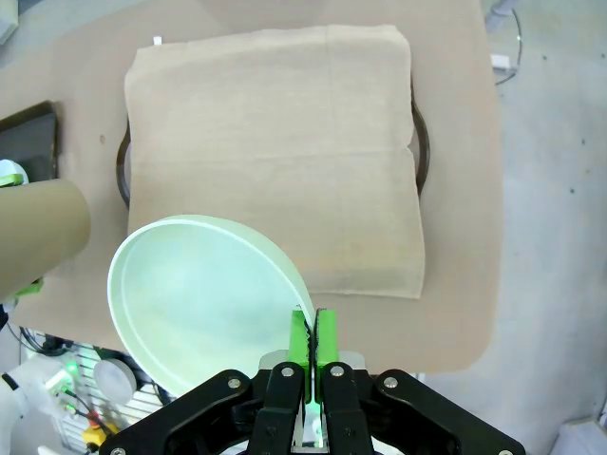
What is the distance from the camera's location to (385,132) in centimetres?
41.0

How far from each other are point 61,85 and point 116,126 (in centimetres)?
18.1

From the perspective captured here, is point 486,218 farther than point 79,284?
No

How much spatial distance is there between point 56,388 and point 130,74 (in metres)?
0.775

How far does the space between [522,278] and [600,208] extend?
551 millimetres

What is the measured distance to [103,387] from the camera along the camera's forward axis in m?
0.644

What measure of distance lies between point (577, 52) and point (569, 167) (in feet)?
1.954

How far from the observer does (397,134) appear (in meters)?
0.407

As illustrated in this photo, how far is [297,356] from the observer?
4.70 inches

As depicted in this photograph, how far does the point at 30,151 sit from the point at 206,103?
398 mm

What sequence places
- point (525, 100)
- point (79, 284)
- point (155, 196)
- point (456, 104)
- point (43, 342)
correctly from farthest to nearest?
point (525, 100)
point (43, 342)
point (79, 284)
point (155, 196)
point (456, 104)

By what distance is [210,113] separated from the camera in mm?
440

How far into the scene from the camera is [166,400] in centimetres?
66.8

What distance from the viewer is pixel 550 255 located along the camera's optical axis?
1252mm

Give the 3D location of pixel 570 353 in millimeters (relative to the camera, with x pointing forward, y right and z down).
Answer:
(1270, 1337, 627)

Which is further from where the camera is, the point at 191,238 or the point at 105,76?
the point at 105,76

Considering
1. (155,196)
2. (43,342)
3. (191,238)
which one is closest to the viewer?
(191,238)

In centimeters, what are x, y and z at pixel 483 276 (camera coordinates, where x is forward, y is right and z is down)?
(42.3, 24.5, 6.7)

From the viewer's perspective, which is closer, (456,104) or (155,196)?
(456,104)

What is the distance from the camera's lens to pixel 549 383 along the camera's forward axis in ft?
4.265

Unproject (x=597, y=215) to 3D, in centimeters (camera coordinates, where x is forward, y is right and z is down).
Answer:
(119.2, 137.2, -6.4)

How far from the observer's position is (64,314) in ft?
1.743

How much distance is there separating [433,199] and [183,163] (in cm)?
33.9
